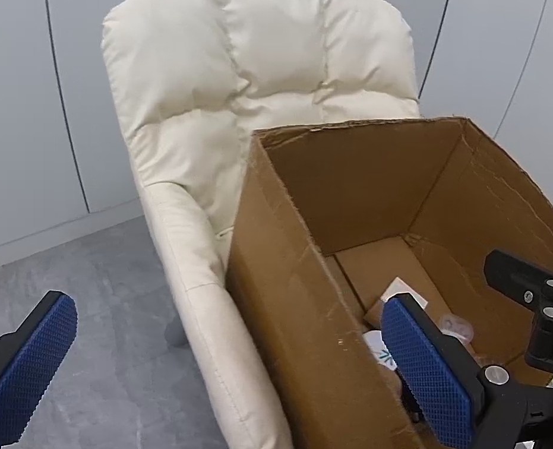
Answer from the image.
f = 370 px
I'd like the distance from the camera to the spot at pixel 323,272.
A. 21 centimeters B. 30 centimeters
A.
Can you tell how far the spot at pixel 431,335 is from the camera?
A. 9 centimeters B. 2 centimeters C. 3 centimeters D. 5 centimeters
A.
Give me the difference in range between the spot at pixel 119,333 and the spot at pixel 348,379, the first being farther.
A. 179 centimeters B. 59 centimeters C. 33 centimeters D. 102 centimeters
B.
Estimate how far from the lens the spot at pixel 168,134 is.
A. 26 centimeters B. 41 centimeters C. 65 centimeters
B.
